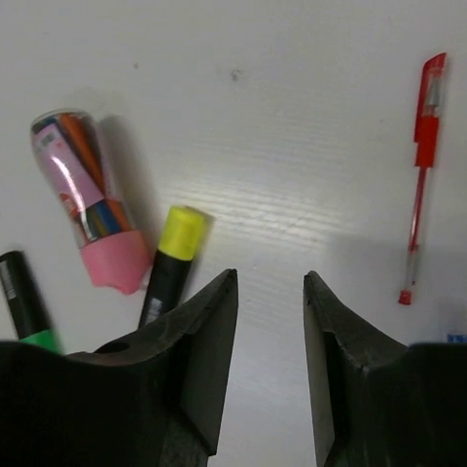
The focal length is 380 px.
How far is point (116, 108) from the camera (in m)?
0.289
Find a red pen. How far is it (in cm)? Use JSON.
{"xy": [421, 175], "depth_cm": 22.8}
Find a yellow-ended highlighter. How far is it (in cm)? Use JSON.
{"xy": [173, 258], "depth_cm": 26.4}
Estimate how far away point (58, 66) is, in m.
0.303
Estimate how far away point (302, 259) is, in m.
0.254
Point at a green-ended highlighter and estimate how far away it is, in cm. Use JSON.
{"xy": [24, 302], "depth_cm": 31.0}
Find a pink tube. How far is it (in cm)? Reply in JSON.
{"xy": [90, 195], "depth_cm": 25.4}
